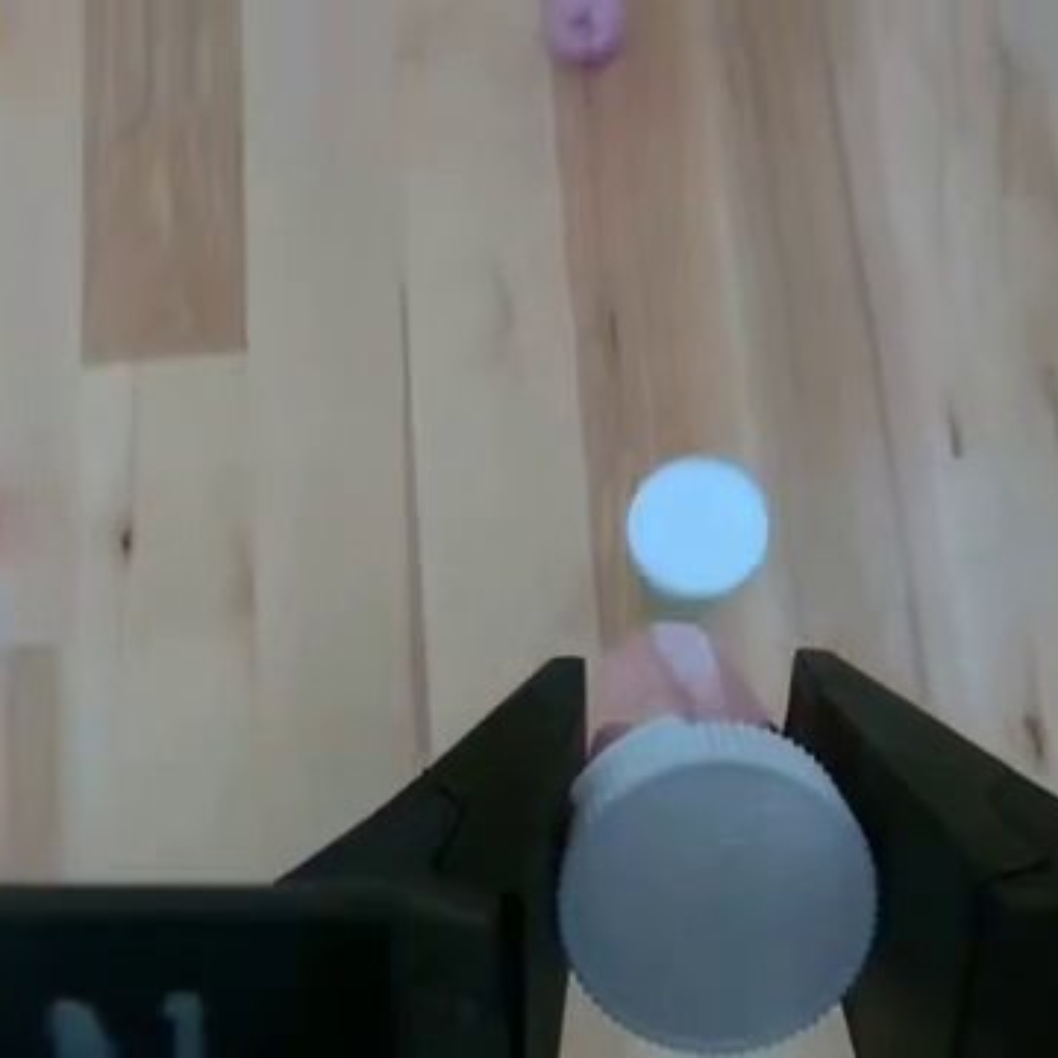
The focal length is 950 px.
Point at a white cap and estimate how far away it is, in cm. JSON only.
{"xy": [718, 886], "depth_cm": 7.3}
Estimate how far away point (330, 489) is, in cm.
24.7
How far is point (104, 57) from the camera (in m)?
0.27
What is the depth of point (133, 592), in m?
0.24
